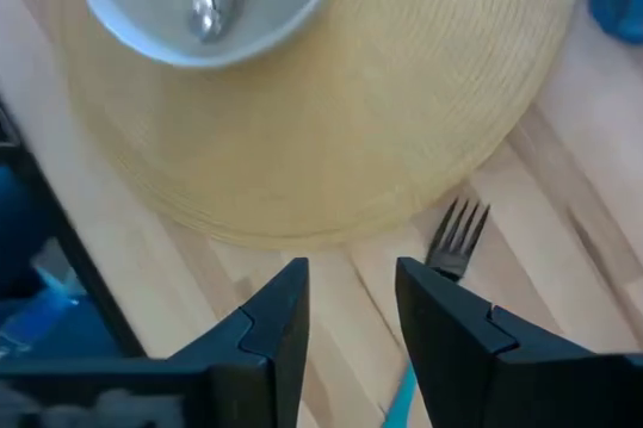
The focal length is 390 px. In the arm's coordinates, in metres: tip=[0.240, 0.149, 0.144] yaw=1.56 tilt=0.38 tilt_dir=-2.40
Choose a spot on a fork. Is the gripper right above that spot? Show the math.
Fork: at (453, 240)
Going straight down, the gripper lands at: (400, 221)
Gap right in the picture ≈ 0.034 m
Gap up in the picture ≈ -0.012 m
Picture right, in the arm's axes = (cos(yaw), sin(yaw)) = (cos(1.56), sin(1.56)) = (0.011, 1.000)
Picture up, in the arm's axes = (-sin(yaw), cos(yaw)) = (-1.000, 0.011)
Move = gap right * picture right + gap up * picture up = 0.034 * (0.011, 1.000) + (-0.012) * (-1.000, 0.011) = (0.012, 0.034) m
New position = tip + move = (0.240, 0.149) + (0.012, 0.034) = (0.252, 0.183) m
Length of the move = sqrt(0.012^2 + 0.034^2) = 0.036 m
Lined up (within 0.02 m)? 0.036 >= 0.02, so no
